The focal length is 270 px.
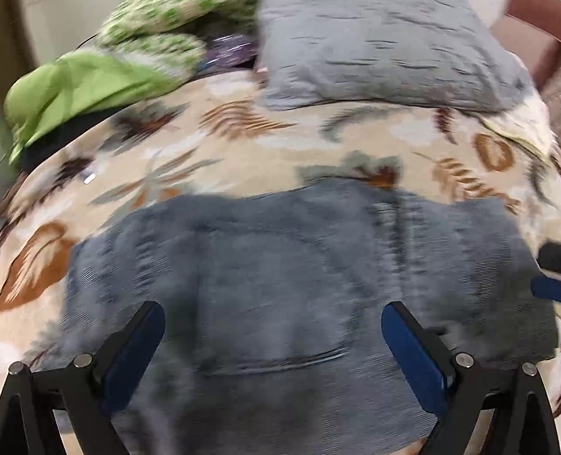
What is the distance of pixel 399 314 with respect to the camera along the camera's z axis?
0.098 m

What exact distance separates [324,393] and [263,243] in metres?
0.119

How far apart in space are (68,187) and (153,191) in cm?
17.0

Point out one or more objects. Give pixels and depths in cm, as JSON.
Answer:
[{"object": "pillow", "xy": [382, 46], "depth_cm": 38.6}, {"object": "leaf-print bed", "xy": [255, 155], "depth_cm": 34.4}]

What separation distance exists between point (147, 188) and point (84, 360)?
28.5 centimetres

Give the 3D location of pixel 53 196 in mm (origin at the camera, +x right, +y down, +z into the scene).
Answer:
(-347, -48, 301)

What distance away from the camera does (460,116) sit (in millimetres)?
457

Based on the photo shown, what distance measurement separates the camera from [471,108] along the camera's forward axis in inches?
17.78

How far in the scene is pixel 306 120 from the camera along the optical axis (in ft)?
1.359

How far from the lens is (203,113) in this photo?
0.428m

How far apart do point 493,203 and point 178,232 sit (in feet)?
1.118

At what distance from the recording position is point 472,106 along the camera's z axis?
1.462 feet

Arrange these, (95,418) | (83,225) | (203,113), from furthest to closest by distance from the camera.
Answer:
(203,113)
(83,225)
(95,418)

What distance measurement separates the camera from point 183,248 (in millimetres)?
183

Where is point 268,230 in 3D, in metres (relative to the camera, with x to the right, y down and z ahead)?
(-0.010, 0.002, 0.217)

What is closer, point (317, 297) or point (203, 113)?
point (317, 297)

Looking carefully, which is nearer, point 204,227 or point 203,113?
point 204,227

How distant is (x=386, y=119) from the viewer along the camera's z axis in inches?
16.59
